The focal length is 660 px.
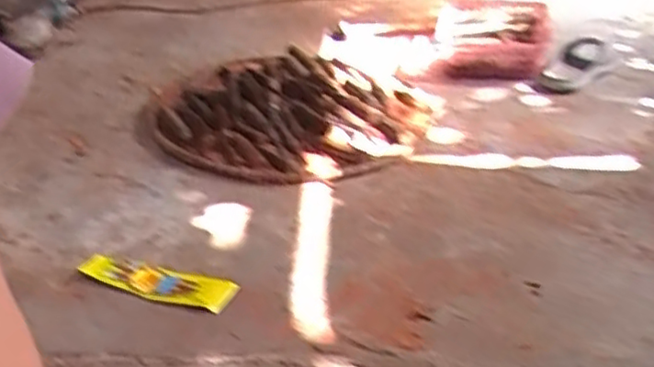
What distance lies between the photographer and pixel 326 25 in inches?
61.79

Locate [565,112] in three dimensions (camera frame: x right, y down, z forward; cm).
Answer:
(50.0, -14.9, 139.3)

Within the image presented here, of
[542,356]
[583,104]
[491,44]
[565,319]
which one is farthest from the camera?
[491,44]

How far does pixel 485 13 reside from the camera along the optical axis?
1.79 m

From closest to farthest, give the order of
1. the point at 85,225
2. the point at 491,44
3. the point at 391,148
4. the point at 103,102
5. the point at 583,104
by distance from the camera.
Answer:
the point at 85,225
the point at 391,148
the point at 103,102
the point at 583,104
the point at 491,44

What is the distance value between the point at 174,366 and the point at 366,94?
70.4 cm

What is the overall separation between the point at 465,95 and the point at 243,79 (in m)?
0.44

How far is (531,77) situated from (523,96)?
2.32 inches

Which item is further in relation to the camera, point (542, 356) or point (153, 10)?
point (153, 10)

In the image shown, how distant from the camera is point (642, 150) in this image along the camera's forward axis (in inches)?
51.90

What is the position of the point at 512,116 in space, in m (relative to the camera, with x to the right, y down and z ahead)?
(0.372, -0.136, 1.338)

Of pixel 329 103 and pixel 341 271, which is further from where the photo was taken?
pixel 329 103

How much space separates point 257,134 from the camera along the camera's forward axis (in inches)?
42.71

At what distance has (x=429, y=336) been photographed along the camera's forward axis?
2.357 ft

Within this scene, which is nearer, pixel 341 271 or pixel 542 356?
pixel 542 356

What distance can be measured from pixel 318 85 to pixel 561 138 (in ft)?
1.52

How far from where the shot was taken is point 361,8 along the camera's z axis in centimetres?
180.8

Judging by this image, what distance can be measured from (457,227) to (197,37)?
88.0 centimetres

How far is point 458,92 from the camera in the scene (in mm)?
1351

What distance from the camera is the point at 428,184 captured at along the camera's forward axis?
1.02 meters

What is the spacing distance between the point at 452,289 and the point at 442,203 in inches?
8.38

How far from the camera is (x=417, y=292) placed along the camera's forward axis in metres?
0.81

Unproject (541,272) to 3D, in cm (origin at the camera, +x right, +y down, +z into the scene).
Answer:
(27.6, 11.5, 85.4)
